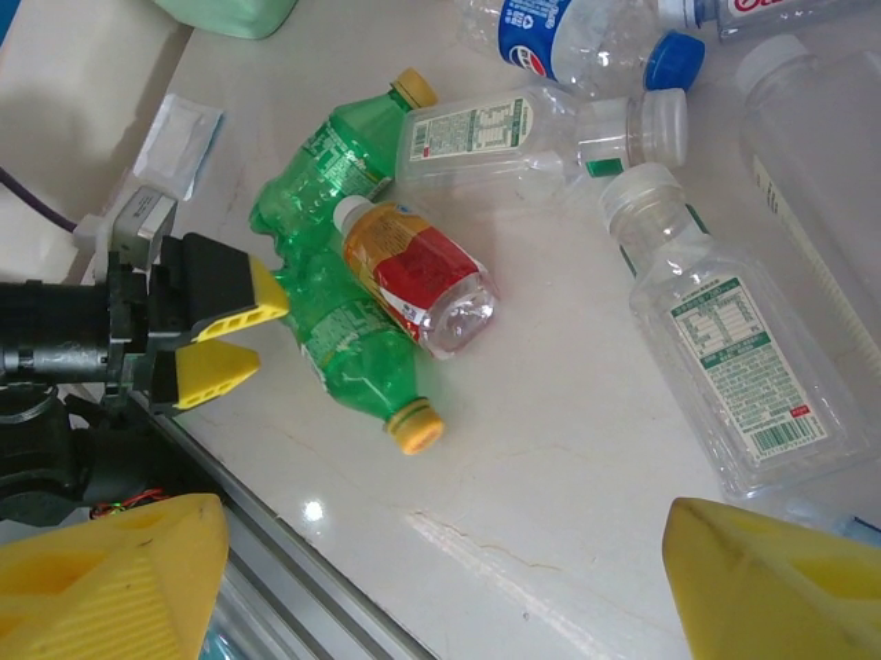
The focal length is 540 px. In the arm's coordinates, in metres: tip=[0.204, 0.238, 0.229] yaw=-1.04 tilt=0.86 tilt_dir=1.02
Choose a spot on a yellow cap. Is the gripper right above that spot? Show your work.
Yellow cap: at (415, 426)
Where the gripper would land: (645, 491)
Error right in the picture ≈ -0.120 m
Error up in the picture ≈ 0.036 m
Picture right, in the arm's axes = (cos(yaw), sin(yaw)) = (cos(-1.04), sin(-1.04)) = (0.506, -0.862)
Picture up, in the arm's axes = (-sin(yaw), cos(yaw)) = (0.862, 0.506)
Move = error right × picture right + error up × picture up = -0.120 × (0.506, -0.862) + 0.036 × (0.862, 0.506) = (-0.030, 0.122) m
Goal = tip + move = (0.204, 0.238) + (-0.030, 0.122) = (0.174, 0.360) m
Distance to move = √((-0.030)² + 0.122²) = 0.126 m
Lined up (within 0.02 m)? 0.126 ≥ 0.02, so no
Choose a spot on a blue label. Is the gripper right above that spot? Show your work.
Blue label: at (530, 28)
Where the gripper would land: (645, 491)
Error right in the picture ≈ -0.029 m
Error up in the picture ≈ 0.258 m
Picture right, in the arm's axes = (cos(yaw), sin(yaw)) = (cos(-1.04), sin(-1.04)) = (0.506, -0.862)
Picture up, in the arm's axes = (-sin(yaw), cos(yaw)) = (0.862, 0.506)
Move = error right × picture right + error up × picture up = -0.029 × (0.506, -0.862) + 0.258 × (0.862, 0.506) = (0.208, 0.156) m
Goal = tip + move = (0.204, 0.238) + (0.208, 0.156) = (0.412, 0.394) m
Distance to move = √(0.208² + 0.156²) = 0.260 m
Lined up (within 0.02 m)? 0.260 ≥ 0.02, so no
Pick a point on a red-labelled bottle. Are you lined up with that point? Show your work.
Red-labelled bottle: at (432, 288)
Where the gripper would land: (645, 491)
Error right in the picture ≈ -0.090 m
Error up in the picture ≈ 0.107 m
Picture right, in the arm's axes = (cos(yaw), sin(yaw)) = (cos(-1.04), sin(-1.04)) = (0.506, -0.862)
Picture up, in the arm's axes = (-sin(yaw), cos(yaw)) = (0.862, 0.506)
Move = error right × picture right + error up × picture up = -0.090 × (0.506, -0.862) + 0.107 × (0.862, 0.506) = (0.047, 0.132) m
Goal = tip + move = (0.204, 0.238) + (0.047, 0.132) = (0.251, 0.370) m
Distance to move = √(0.047² + 0.132²) = 0.140 m
Lined up (within 0.02 m)? 0.140 ≥ 0.02, so no
